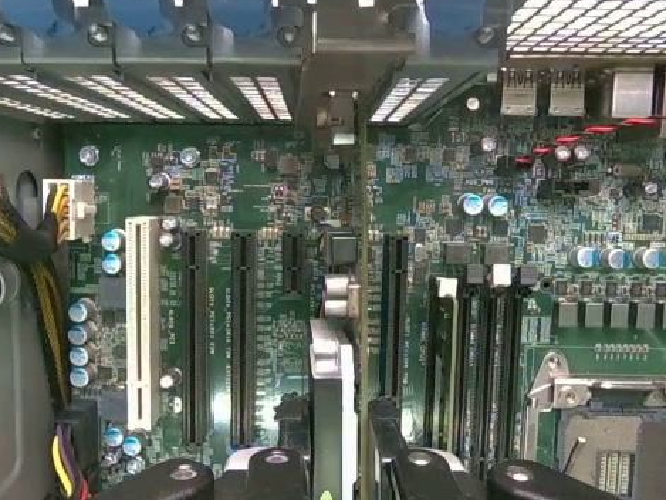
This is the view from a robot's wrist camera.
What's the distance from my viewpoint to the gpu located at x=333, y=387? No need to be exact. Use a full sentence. The camera sees the gpu located at x=333, y=387 at a depth of 14 centimeters.
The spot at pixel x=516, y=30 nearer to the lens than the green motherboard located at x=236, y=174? Yes
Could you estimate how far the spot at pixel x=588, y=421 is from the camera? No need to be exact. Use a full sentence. The distance between the lens and the spot at pixel x=588, y=421 is 24 centimeters.
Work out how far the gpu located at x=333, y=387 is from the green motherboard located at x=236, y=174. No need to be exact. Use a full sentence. Going straight from the gpu located at x=333, y=387 to the green motherboard located at x=236, y=174 covers 12 centimeters.
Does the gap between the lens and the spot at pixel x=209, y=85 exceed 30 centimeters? No
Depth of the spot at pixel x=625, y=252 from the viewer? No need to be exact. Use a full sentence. The depth of the spot at pixel x=625, y=252 is 23 centimeters.
